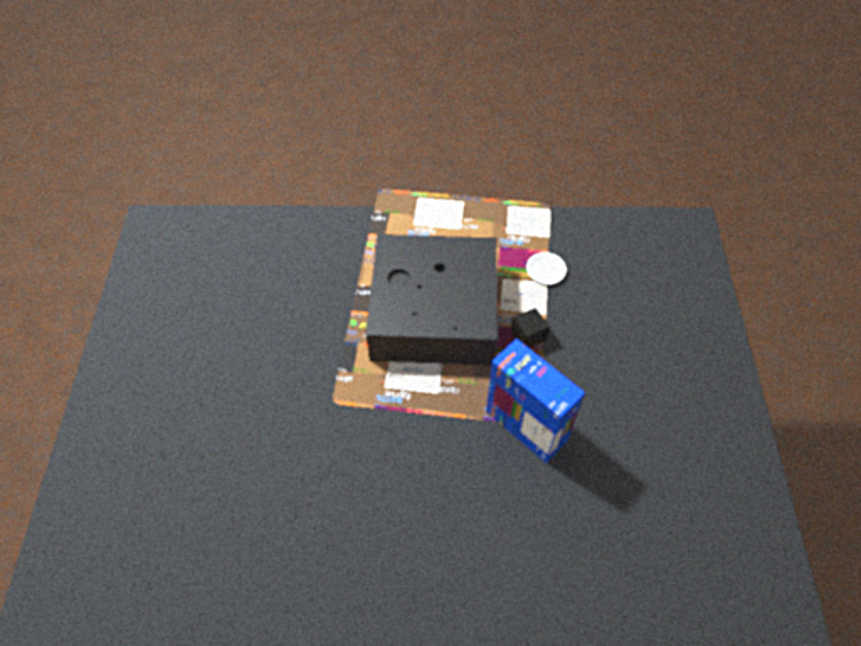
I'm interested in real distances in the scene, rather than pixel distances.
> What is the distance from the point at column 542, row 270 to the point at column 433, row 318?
24.5 cm
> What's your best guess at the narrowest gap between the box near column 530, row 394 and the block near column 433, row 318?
4.7 cm
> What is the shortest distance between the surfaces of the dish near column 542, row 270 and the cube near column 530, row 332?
7.2 cm
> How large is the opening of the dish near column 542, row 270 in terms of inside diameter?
5.7 cm
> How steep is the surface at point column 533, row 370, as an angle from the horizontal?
0 degrees
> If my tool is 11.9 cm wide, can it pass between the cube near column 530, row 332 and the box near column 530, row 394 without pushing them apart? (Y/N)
N
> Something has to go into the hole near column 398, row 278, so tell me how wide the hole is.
3.5 cm
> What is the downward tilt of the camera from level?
56 degrees
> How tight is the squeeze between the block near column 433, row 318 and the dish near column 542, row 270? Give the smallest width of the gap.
5.5 cm
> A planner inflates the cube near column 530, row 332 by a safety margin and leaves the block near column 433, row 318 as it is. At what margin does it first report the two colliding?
2.6 cm
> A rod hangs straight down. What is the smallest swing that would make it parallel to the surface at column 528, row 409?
0 degrees
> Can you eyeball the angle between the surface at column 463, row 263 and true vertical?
90 degrees
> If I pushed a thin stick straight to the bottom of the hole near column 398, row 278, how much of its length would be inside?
0.9 cm
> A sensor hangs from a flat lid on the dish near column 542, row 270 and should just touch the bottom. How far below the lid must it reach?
0.7 cm
